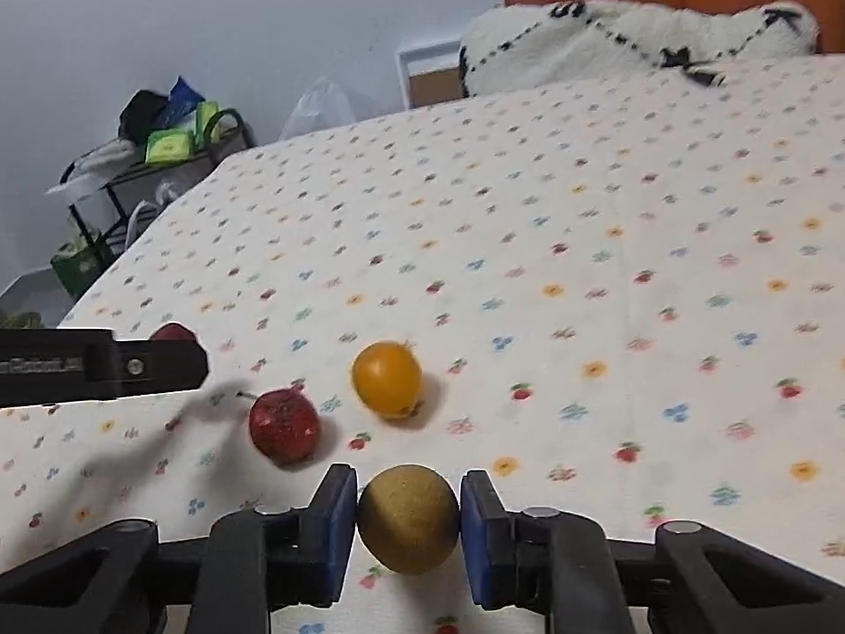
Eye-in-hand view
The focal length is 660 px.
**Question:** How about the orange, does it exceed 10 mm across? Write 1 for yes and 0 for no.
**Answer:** 1

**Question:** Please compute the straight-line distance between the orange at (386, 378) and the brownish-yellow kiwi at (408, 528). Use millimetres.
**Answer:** 96

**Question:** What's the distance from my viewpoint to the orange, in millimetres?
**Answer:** 218

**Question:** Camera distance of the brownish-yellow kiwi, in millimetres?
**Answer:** 125

